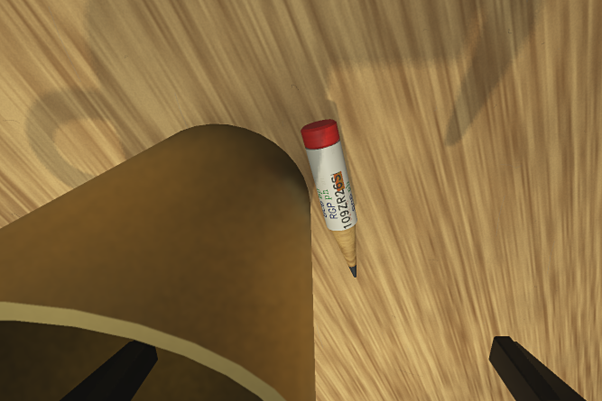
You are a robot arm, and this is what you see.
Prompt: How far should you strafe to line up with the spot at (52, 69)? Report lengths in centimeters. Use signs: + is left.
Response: +11.1

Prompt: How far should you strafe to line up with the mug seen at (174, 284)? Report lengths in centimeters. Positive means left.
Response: +2.3

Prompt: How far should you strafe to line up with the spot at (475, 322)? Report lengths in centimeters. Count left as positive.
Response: -10.4

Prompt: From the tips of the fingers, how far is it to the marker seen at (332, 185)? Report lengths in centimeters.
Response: 6.7

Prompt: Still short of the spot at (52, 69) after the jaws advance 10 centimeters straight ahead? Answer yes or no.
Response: No

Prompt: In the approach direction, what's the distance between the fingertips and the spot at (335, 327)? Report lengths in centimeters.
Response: 8.8

